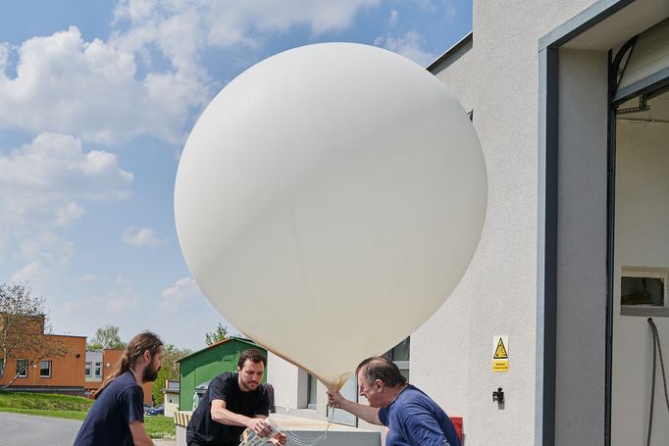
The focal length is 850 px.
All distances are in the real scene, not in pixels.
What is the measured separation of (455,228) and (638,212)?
3.01 m

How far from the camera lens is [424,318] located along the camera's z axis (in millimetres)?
3600

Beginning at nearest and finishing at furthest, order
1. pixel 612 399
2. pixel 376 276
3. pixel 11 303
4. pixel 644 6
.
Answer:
pixel 376 276, pixel 644 6, pixel 612 399, pixel 11 303

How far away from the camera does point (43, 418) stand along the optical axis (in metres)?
28.0

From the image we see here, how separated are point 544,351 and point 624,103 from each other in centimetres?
183

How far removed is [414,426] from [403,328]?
2.25 feet

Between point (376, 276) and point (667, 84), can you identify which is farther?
point (667, 84)

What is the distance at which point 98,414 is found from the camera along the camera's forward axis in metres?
4.52

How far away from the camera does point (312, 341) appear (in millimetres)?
3342

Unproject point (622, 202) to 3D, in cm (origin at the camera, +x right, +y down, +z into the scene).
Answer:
(199, -14, 591)

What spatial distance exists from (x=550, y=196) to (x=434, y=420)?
187 centimetres

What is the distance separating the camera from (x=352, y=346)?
3.39 m

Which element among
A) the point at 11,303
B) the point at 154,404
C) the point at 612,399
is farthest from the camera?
the point at 154,404

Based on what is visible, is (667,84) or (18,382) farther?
(18,382)

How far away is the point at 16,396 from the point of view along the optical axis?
44.0 metres

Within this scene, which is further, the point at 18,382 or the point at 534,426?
the point at 18,382

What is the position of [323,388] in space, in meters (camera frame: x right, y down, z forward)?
(-0.12, 1.80, 9.27)

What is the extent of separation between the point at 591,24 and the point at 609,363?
2.06 m

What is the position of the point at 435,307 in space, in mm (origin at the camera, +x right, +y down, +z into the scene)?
(423, 355, 3596)

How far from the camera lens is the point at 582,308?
17.2 ft

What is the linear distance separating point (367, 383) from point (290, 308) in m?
1.22

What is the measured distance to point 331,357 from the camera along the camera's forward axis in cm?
342

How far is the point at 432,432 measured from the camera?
391 centimetres
